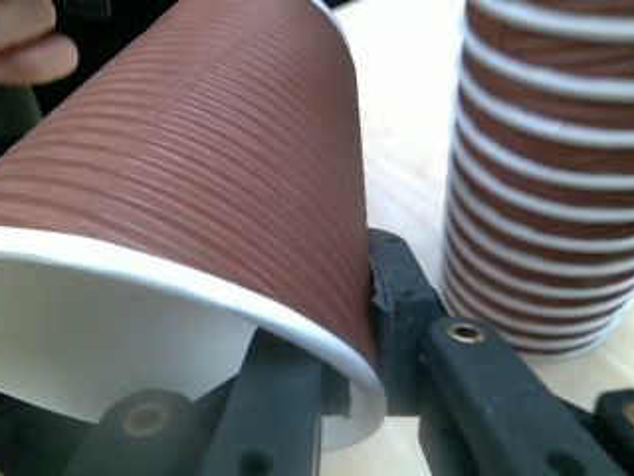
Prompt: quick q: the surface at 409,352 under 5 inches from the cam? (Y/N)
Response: Y

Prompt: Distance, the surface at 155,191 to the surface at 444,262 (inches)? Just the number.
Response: 7.1

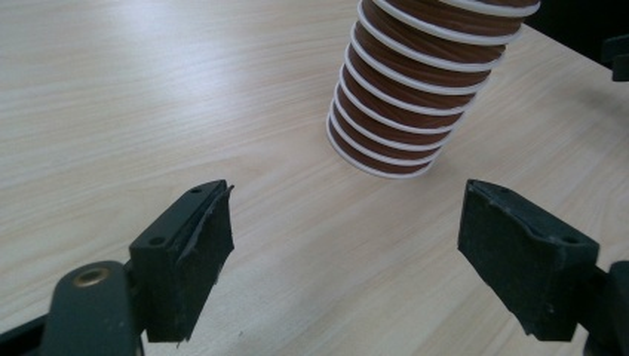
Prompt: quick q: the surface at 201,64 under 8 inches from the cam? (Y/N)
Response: N

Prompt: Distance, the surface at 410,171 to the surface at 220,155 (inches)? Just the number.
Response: 5.2

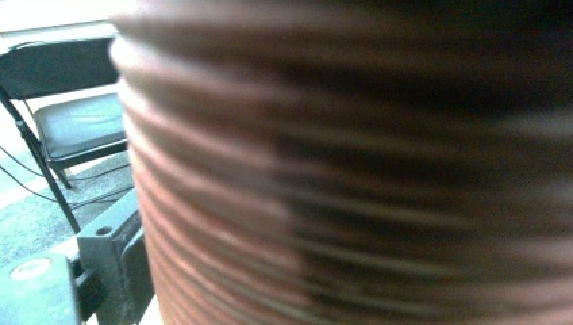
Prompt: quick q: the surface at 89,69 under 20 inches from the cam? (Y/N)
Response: N

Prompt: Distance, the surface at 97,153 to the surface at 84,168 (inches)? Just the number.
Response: 24.7

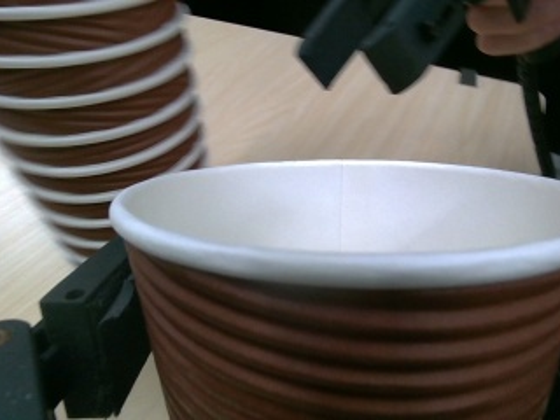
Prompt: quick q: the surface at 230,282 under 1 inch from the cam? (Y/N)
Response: N

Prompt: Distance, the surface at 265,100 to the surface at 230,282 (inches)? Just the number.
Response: 15.4

